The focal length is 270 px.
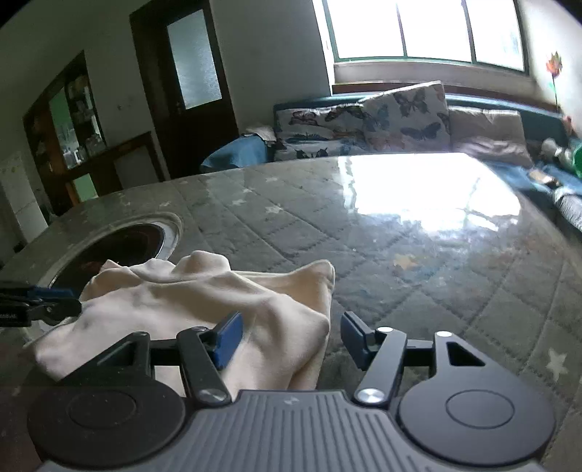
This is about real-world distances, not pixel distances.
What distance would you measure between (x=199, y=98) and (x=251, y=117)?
806 millimetres

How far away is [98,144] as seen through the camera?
2.149 metres

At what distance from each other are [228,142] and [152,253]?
2.237 meters

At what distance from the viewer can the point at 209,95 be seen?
2.202 metres

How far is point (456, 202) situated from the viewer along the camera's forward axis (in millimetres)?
290

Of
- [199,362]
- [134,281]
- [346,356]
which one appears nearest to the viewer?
[199,362]

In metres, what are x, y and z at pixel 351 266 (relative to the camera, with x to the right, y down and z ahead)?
(0.052, 0.013, 0.231)

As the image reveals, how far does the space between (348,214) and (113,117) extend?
3.007 m

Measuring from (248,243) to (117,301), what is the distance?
153 mm

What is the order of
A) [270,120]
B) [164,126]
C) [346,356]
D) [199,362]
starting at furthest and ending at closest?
[164,126] > [270,120] > [346,356] > [199,362]

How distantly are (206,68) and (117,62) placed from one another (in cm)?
97.3

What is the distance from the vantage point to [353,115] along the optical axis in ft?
4.986

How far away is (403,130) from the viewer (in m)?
1.440

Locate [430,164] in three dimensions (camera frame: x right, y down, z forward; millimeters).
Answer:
(241, -151, 408)

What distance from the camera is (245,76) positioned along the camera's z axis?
1739 millimetres

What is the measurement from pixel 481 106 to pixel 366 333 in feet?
6.620

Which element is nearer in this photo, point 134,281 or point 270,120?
point 134,281

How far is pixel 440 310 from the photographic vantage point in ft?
0.556

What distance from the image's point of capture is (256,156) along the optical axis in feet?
4.937

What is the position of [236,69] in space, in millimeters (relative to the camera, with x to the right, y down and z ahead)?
(-423, -1400, 1719)

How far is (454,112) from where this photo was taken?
1318mm

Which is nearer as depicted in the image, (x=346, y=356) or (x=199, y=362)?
(x=199, y=362)

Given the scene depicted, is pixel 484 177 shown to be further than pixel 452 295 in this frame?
Yes
